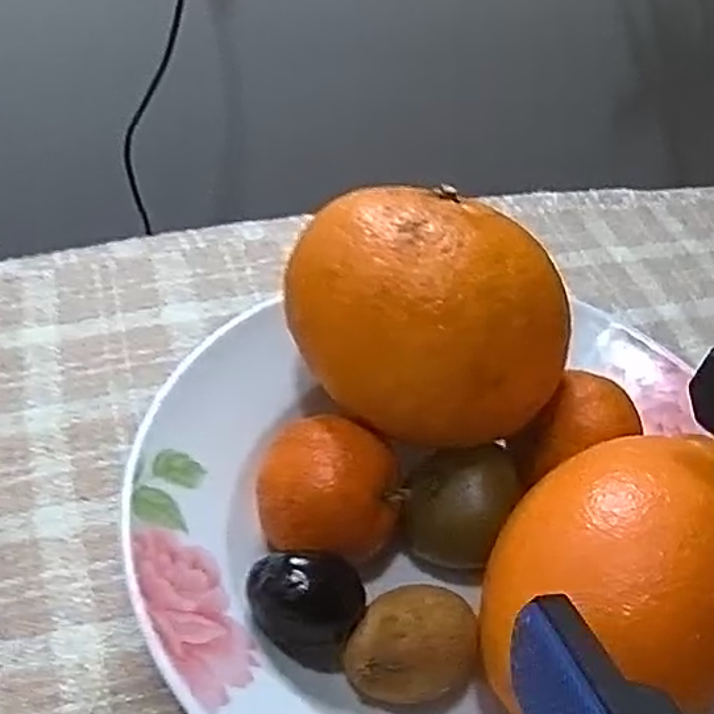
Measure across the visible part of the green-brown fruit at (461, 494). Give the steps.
Real size ≈ 3.2 cm
Edges: (425, 563), (486, 448)
Size in the image = √((486 - 425)² + (563 - 448)²) = 130 px
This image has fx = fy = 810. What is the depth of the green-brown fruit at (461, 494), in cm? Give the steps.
Distance = focal length · real size / size in the image = 810 · 3.2 / 130 = 19.9 cm
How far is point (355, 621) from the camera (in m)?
0.17
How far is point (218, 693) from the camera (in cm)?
15.3
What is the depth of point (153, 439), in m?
0.20
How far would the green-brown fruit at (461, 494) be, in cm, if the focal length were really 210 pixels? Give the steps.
Distance = focal length · real size / size in the image = 210 · 3.2 / 130 = 5.2 cm
